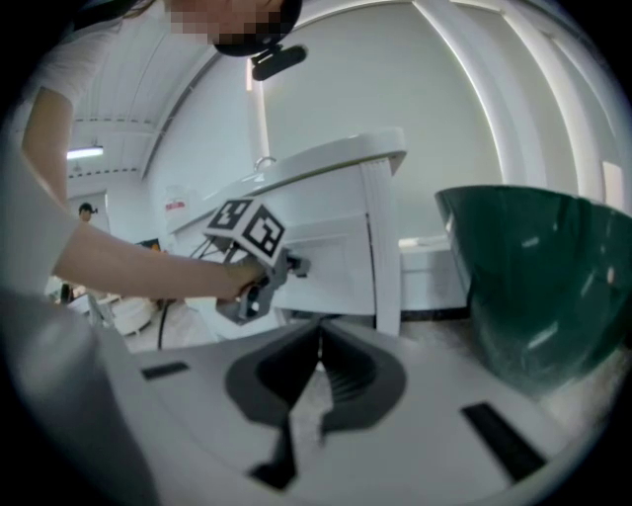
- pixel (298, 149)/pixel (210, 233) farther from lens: Pixel (298, 149)
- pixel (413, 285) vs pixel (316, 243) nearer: Pixel (316, 243)
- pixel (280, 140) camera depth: 91 cm
